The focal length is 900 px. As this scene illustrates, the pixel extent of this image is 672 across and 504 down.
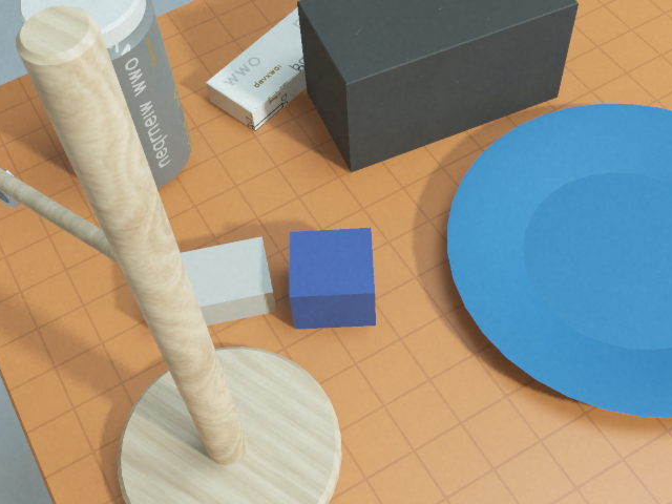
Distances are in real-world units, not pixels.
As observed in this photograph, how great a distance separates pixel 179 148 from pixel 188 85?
0.088m

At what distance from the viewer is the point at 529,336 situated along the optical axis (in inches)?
21.40

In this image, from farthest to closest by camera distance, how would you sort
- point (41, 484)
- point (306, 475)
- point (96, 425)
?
point (41, 484)
point (96, 425)
point (306, 475)

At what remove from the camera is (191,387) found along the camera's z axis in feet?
1.375

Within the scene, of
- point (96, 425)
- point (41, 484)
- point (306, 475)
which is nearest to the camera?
point (306, 475)

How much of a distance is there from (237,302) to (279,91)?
17.8 cm

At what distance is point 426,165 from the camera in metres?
0.634

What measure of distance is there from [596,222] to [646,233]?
0.031 meters

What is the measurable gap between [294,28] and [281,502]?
1.183ft

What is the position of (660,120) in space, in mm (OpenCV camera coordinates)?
(222, -90, 623)

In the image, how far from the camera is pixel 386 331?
0.564 meters

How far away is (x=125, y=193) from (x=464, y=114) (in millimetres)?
381

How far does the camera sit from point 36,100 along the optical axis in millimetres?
688

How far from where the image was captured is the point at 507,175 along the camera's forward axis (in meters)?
0.609

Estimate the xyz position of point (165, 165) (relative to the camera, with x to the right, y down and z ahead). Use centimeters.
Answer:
(-11.7, -5.9, 61.5)

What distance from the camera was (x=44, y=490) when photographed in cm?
123.2

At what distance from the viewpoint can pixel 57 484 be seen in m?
0.520

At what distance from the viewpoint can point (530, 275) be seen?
0.576 m

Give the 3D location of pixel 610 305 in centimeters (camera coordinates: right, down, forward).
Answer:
(16.9, 3.3, 56.2)

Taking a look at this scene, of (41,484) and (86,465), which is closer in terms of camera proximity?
(86,465)

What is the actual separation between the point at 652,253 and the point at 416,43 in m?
0.201

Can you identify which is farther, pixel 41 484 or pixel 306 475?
pixel 41 484
